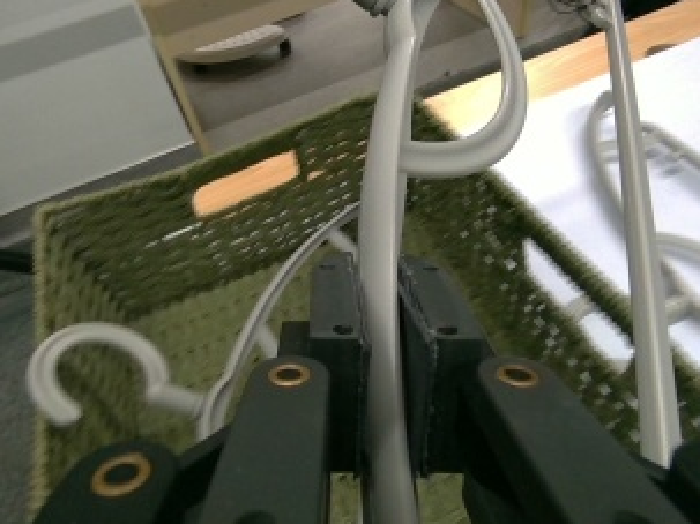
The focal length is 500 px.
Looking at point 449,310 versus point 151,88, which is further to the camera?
point 151,88

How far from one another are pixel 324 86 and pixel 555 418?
175.9cm

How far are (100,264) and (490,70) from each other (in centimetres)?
160.0

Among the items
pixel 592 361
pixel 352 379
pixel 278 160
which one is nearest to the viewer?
pixel 352 379

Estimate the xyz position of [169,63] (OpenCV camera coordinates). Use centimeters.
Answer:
(-47.8, -52.6, 130.5)

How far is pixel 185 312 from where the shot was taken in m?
0.379

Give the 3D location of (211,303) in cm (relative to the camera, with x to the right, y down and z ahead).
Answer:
(-10.8, 3.2, 38.3)

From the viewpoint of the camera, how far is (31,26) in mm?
1090

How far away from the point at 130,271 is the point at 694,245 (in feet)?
1.323

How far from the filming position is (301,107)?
1.644 m

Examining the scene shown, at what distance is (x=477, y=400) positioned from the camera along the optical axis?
0.071m

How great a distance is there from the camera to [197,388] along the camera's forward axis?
13.27 inches

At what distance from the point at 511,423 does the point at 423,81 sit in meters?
1.745

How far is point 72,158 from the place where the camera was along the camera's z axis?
4.295ft

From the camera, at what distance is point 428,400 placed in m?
0.079

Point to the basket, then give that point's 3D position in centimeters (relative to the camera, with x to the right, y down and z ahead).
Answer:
(123, 243), at (-15.9, -1.3, 34.3)

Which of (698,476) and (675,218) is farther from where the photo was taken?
(675,218)

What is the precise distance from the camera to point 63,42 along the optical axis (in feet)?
3.738
